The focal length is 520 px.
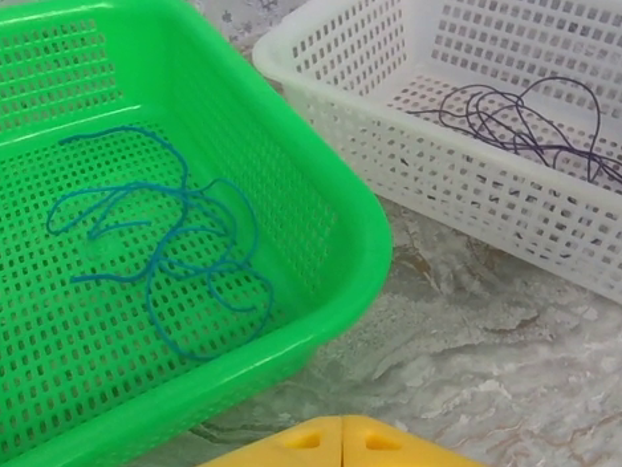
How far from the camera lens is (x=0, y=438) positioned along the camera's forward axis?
278 mm

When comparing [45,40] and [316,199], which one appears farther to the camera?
[45,40]

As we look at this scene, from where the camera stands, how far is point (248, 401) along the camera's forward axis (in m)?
0.295

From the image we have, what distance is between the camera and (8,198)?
0.403m

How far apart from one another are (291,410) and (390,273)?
0.118m

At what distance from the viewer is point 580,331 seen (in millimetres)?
322

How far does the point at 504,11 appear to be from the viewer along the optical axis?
1.533ft

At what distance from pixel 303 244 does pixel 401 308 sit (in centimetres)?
7.8

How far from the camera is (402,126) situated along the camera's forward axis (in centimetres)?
29.9

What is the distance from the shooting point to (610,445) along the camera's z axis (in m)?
0.273

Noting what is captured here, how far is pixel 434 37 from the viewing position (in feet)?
1.675

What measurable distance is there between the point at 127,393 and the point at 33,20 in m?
0.304

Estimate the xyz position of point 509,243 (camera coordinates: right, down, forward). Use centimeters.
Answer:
(13.5, 0.7, 34.6)

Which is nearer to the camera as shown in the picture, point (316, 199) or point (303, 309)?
point (316, 199)

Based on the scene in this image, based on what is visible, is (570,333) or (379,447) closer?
(379,447)

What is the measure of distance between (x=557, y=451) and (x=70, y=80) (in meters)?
0.452

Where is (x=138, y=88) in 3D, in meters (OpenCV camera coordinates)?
(-0.152, -0.128, 0.469)
